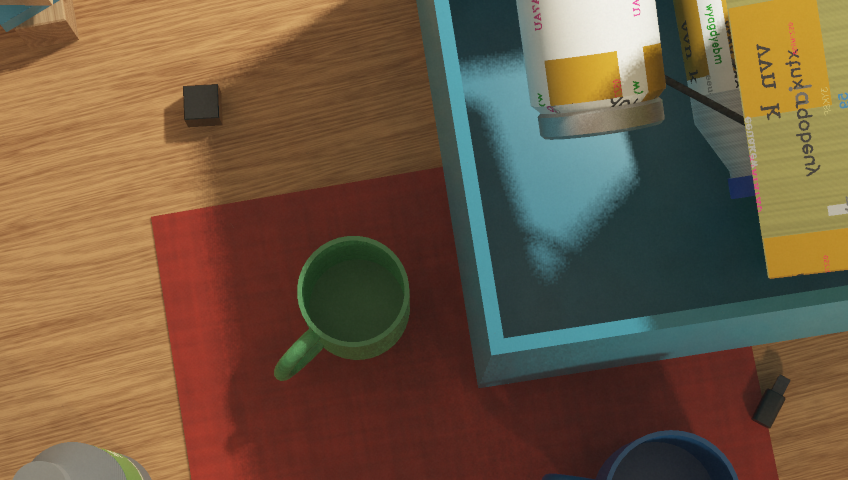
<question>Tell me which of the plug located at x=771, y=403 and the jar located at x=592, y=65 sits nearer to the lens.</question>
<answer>the jar</answer>
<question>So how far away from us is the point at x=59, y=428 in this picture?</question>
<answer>approximately 1.22 m</answer>
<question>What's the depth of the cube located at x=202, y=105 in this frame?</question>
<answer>approximately 1.23 m</answer>
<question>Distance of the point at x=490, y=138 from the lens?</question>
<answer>approximately 1.25 m</answer>
